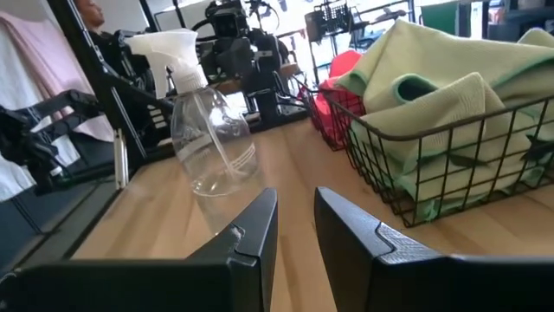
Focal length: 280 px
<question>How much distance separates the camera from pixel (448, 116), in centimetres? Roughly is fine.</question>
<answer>Roughly 24 centimeters.</answer>
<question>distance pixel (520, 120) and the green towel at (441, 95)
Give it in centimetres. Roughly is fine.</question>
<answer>It comes to 9 centimeters.</answer>
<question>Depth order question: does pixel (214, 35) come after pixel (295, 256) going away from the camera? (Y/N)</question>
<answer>Y</answer>
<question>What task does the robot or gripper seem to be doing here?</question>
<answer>It may be about to pick up something from the table, such as the spray bottle or a cloth, but no object is held yet.</answer>
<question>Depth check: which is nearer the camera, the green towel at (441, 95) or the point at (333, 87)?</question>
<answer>Closer: the green towel</answer>
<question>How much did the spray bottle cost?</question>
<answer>Can't tell from the photo.</answer>
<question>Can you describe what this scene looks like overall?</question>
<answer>A black gripper points across a wooden tabletop toward a clear spray bottle with a white nozzle and a black wire basket full of folded cloths in pale yellow and green. A red item sits behind the basket. Black equipment, hanging fabric and part of a person can be seen in the background.</answer>
